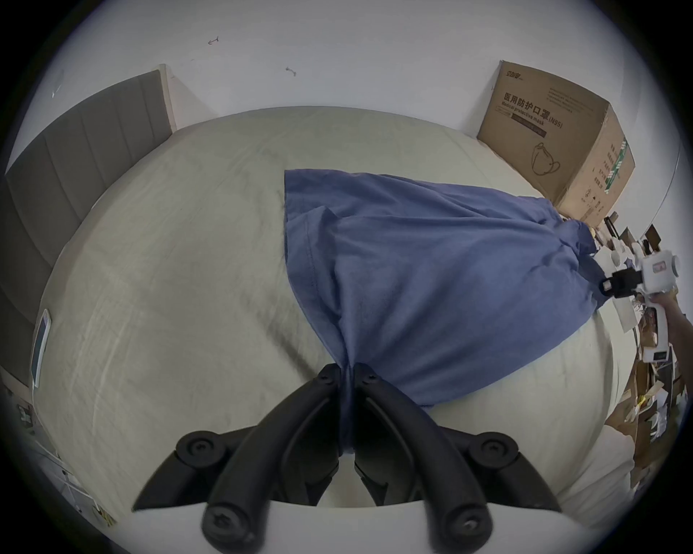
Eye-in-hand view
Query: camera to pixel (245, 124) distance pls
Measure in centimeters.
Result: 46.2
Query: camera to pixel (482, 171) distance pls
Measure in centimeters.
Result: 40.8
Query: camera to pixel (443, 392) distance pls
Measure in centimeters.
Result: 12.2
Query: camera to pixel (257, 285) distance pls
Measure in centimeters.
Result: 16.7
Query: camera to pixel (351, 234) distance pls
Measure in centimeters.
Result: 19.2
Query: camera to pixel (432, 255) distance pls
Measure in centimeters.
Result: 18.1
